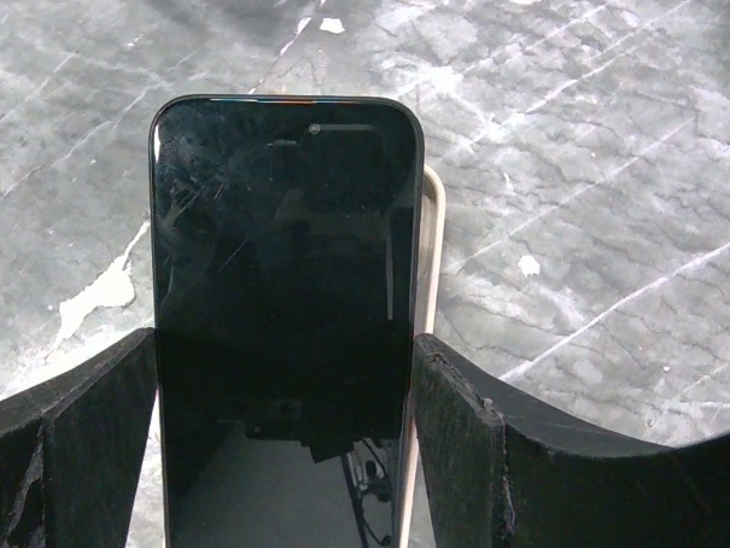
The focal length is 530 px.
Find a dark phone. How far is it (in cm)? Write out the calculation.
Pixel: (286, 175)
Edges: (157, 333), (412, 333)
Size in pixels = 412 − 157 = 255 px
True size ≈ 6.4 cm
Depth = focal length × true size / size in pixels = 530 × 6.4 / 255 = 13.3 cm
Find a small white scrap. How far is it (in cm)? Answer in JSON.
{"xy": [332, 27], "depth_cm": 19.3}
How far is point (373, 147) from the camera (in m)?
0.125
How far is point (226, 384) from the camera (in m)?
0.134
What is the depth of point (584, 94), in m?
0.184
